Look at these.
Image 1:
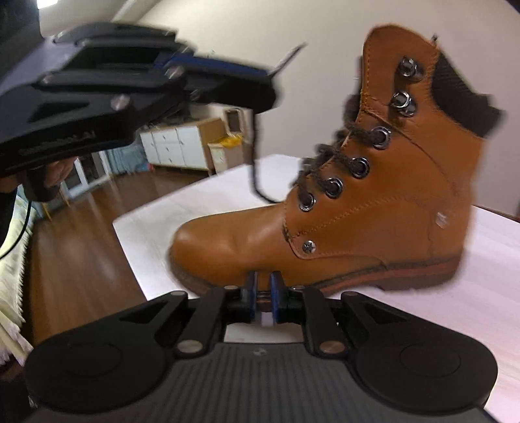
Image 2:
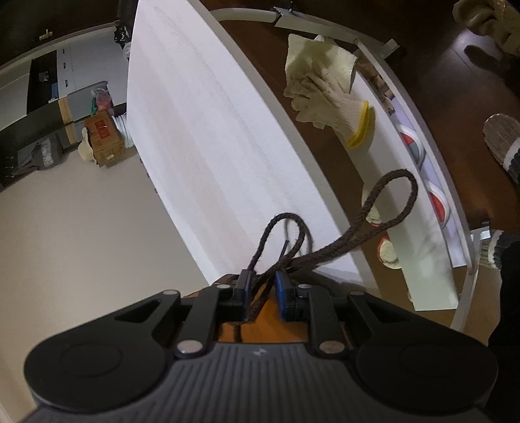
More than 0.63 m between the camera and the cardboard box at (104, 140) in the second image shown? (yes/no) Yes
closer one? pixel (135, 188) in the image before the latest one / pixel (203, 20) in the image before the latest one Pixel (203, 20) in the image before the latest one
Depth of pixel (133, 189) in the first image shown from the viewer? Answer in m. Around 2.64 m
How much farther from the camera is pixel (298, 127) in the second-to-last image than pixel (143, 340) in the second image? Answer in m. 1.84 m
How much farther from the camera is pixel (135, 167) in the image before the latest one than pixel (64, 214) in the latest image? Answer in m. 2.25 m
